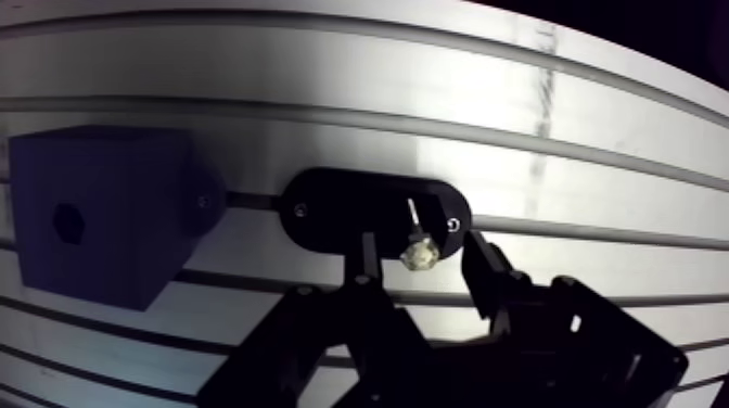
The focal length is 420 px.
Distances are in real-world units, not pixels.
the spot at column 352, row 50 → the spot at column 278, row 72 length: 4.0 cm
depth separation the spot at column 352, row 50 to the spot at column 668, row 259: 3.9 cm
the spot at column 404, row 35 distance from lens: 21.2 cm
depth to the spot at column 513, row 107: 21.7 cm
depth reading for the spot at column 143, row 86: 20.7 cm
